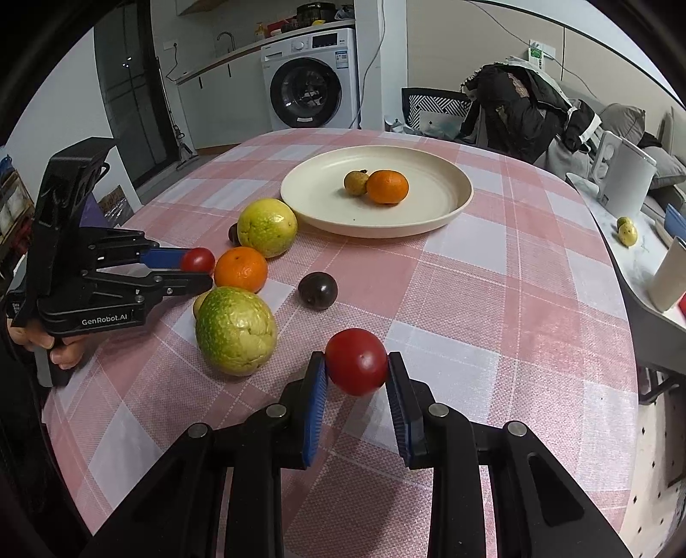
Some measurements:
Distance (the green-yellow fruit at (236, 331), the surface at (169, 331)): 0.103 m
the surface at (196, 262) to the surface at (493, 274) straight line: 0.246 m
the green-yellow fruit at (236, 331) depth from viewpoint: 0.130 m
the surface at (212, 283) distance from lens: 0.193 m
distance from the surface at (261, 161) to the surface at (324, 474): 0.454 m
camera distance the surface at (493, 274) minus the surface at (324, 474): 0.083 m
the surface at (261, 161) behind the surface at (196, 262) (depth): 0.207 m
